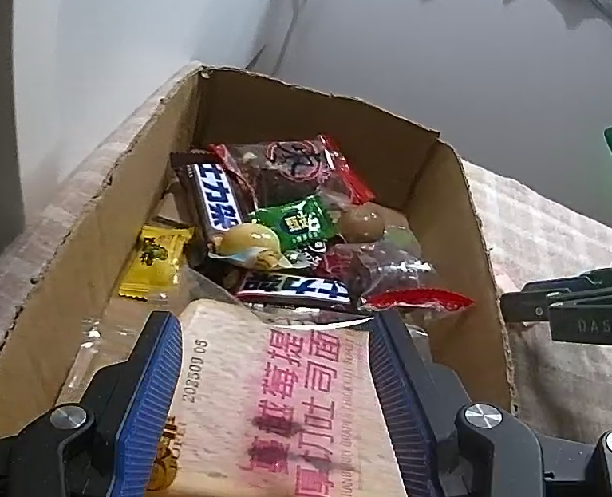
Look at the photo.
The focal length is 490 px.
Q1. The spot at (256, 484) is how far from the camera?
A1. Roughly 14.3 cm

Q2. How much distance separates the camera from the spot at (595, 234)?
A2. Roughly 40.8 cm

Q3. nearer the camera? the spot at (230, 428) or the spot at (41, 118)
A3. The spot at (230, 428)

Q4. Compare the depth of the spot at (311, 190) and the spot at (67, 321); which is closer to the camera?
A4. The spot at (67, 321)

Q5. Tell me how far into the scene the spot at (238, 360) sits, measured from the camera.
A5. Roughly 16.0 cm

